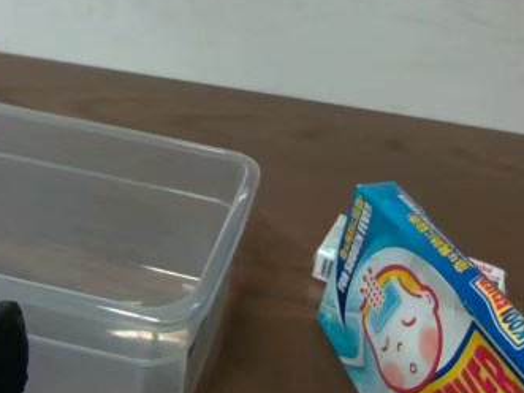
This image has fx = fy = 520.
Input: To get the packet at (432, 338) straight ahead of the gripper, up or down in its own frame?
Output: down
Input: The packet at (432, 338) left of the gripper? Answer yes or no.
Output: No
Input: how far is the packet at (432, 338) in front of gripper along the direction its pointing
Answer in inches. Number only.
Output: 3.9
